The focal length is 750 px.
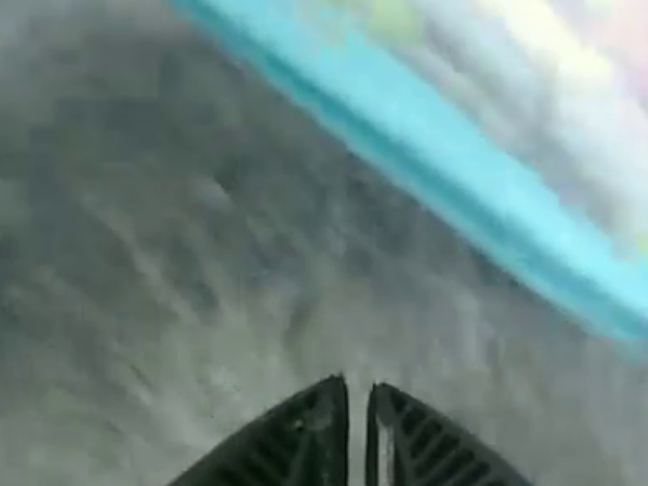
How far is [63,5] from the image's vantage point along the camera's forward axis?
19.3 centimetres

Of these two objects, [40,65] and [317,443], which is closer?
[317,443]

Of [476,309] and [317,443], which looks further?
[476,309]

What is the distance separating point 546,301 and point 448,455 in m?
0.10

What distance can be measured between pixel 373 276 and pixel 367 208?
1.8 cm

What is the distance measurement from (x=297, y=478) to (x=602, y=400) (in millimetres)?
124

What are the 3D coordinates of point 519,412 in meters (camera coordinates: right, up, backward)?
(0.052, -0.045, -0.194)

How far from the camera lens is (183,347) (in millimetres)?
180

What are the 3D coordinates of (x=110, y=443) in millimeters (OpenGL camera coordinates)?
(-47, -45, -172)

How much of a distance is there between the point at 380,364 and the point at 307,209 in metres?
0.04

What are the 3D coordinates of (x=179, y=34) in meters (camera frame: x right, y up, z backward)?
(-0.036, 0.052, -0.198)

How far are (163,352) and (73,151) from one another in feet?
0.17

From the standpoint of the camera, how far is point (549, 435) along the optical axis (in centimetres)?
19.5

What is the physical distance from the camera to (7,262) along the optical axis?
6.97 inches

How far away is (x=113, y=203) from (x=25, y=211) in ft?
0.06

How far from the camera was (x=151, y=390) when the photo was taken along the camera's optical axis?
0.18m

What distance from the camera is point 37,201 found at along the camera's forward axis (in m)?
0.18

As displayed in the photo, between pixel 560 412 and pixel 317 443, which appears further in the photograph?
pixel 560 412

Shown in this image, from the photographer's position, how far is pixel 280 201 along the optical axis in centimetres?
19.4

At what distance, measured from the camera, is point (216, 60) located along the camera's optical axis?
19.9 centimetres

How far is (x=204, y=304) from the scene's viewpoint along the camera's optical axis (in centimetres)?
18.4
